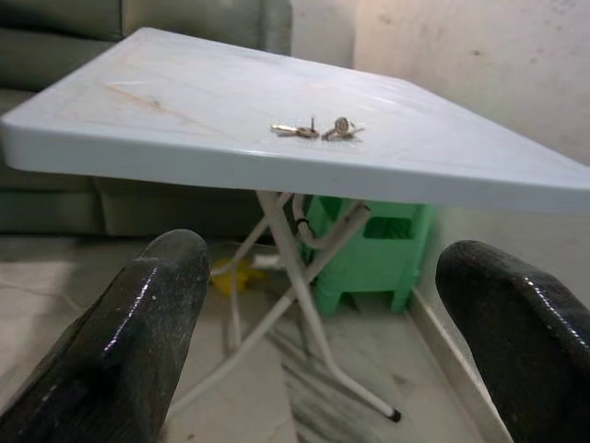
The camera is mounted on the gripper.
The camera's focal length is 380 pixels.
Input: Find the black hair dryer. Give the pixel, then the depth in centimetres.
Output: This image doesn't seem to have a black hair dryer in it.
Input: So how far is the spot at (138, 341) from the spot at (383, 402)?
Output: 99.5 centimeters
Input: Camera distance of the keys?
Output: 44.3 centimeters
Input: Depth ordering question: the spot at (55, 140) in front of the spot at (258, 371) relative to the camera? (Y/N)
Output: Y
